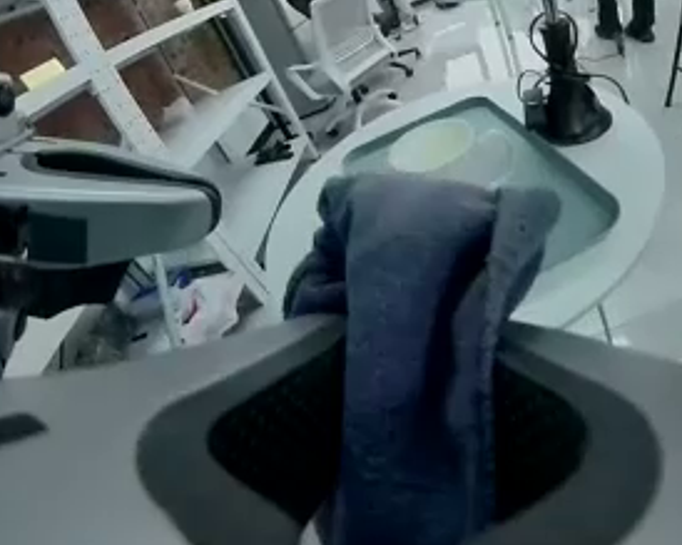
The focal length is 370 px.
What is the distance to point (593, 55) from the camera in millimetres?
1534

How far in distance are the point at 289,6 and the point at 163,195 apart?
2.659 m

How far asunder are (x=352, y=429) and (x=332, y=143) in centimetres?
223.6

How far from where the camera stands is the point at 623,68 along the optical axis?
4.383ft

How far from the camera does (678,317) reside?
74.0 centimetres

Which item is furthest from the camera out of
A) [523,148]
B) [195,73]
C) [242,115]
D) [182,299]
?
[242,115]

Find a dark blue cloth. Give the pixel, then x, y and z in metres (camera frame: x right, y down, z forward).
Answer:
(409, 342), at (0.015, 0.016, 0.089)

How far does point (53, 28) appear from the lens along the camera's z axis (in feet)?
4.110

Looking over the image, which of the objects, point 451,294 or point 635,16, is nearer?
point 451,294

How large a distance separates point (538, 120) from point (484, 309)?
0.369 meters

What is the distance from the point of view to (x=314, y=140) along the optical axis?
91.10 inches

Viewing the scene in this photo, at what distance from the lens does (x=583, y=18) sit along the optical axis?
183.6cm

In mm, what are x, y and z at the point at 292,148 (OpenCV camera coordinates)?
(-273, -647, 1951)

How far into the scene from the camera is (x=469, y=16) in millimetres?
2914

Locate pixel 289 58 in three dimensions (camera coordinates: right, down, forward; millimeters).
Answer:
(-401, -1452, 2338)

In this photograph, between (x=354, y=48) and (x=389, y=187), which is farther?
(x=354, y=48)

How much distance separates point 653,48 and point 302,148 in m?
1.993

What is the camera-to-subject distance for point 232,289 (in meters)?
1.318
